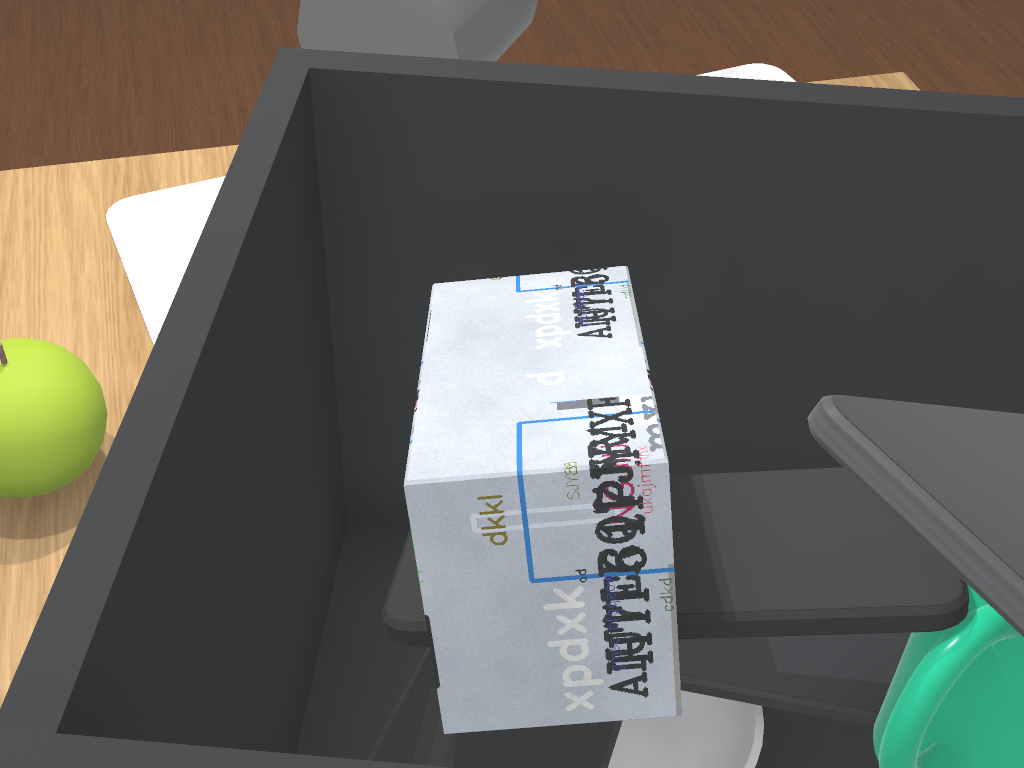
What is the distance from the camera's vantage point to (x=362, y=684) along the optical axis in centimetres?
49.4

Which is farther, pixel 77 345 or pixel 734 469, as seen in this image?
pixel 77 345

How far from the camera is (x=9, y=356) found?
53.4 cm

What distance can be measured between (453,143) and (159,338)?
144 mm

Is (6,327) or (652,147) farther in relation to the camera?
(6,327)

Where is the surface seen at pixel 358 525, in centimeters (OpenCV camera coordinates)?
(-6.5, 6.0, 55.2)

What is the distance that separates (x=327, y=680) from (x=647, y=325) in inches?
7.17

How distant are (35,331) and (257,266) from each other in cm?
33.1

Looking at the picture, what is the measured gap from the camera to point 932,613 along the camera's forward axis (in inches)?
13.29

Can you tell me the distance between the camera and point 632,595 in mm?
318

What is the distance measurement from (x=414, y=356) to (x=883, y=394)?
0.573ft

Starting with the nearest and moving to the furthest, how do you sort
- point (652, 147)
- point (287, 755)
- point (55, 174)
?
point (287, 755)
point (652, 147)
point (55, 174)

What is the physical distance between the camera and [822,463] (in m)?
0.506

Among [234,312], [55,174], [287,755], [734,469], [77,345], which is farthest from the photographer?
[55,174]

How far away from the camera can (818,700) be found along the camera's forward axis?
1.455 ft

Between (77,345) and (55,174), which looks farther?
(55,174)

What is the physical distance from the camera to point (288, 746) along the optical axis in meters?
0.456

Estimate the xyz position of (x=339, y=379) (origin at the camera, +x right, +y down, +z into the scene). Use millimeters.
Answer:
(-66, -2, 495)

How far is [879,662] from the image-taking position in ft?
1.493

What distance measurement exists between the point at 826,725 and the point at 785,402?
0.123m

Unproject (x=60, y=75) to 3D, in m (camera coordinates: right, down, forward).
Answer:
(-0.852, -0.582, 2.441)

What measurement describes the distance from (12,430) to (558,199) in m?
0.248

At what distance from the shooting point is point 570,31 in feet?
8.628
